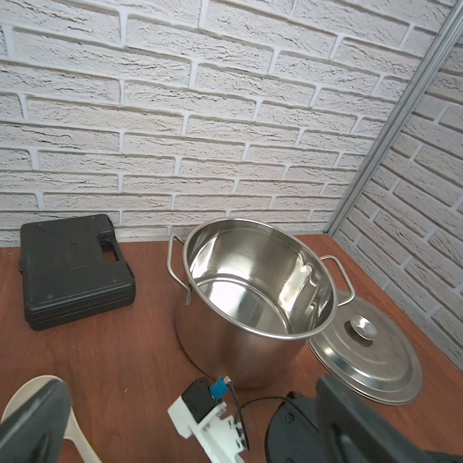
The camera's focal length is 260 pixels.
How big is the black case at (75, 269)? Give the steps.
True size ~ 21.6 cm
Opposite edges: (69, 218), (82, 318)
Apparent size = sqrt((82 - 69)**2 + (318 - 218)**2) = 101 px
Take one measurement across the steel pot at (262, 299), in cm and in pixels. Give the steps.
True size ~ 29.8 cm
Opposite edges: (184, 349), (291, 236)
Apparent size = sqrt((291 - 184)**2 + (349 - 236)**2) = 156 px
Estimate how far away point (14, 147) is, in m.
0.510
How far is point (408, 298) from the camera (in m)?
0.696
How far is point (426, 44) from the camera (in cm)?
62.4
